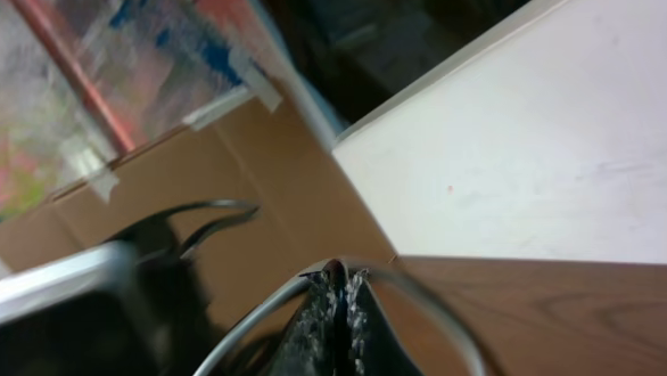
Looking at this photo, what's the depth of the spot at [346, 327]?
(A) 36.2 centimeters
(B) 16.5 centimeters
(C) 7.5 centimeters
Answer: C
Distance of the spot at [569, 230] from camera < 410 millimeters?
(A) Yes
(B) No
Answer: B
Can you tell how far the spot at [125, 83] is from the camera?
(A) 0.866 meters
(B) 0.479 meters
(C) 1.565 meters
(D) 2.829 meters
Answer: A
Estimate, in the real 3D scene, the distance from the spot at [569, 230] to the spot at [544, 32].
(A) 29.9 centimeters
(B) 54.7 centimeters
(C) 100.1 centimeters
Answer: A
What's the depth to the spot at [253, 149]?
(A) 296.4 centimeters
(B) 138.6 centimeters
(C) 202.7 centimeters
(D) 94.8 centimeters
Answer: D
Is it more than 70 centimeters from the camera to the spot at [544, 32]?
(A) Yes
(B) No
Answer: B
